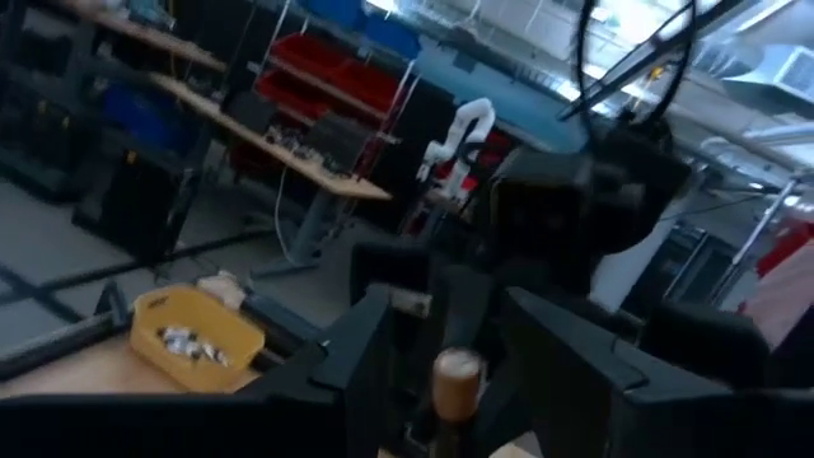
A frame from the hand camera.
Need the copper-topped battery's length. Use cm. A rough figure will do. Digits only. 2
